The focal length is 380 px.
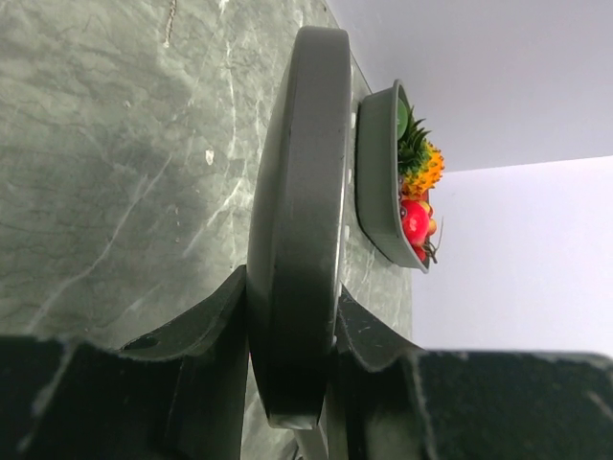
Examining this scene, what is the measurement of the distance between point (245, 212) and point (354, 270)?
26.8 cm

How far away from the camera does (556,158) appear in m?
0.878

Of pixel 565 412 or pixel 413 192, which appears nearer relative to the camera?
pixel 565 412

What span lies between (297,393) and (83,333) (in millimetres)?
116

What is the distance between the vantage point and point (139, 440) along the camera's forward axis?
5.0 cm

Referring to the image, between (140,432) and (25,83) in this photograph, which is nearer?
(140,432)

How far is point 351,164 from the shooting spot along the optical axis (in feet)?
1.737

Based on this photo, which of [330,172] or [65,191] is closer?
[330,172]

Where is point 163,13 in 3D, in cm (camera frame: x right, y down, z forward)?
(-8.1, -12.4, 21.1)

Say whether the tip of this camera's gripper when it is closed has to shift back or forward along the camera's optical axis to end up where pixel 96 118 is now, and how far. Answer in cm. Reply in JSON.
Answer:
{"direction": "forward", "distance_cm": 2.0}

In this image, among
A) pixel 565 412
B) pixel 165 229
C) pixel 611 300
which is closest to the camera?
pixel 565 412

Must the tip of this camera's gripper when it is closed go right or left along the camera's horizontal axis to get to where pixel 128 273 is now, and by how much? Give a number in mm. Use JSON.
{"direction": "left", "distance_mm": 80}

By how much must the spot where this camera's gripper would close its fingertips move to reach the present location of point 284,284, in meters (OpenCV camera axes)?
(0.002, -0.007, -0.068)

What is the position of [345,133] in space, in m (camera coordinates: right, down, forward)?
(0.009, -0.022, 0.085)

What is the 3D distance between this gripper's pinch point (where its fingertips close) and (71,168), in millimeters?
104

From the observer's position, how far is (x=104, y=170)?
0.172 metres

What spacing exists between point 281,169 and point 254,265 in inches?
1.12

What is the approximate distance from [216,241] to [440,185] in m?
0.870

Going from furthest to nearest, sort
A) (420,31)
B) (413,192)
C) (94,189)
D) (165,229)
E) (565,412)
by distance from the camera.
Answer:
(413,192), (420,31), (165,229), (94,189), (565,412)

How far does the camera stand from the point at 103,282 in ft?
0.553

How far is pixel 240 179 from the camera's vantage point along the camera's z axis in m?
0.274

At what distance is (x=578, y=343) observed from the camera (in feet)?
2.615

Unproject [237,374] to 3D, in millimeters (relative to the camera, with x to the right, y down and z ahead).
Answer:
(-18, 37, 98)

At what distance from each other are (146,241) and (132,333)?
4.6 centimetres

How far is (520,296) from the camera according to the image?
86.0 centimetres

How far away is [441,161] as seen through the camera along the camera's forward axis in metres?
0.679

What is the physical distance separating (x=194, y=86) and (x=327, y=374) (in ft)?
0.675
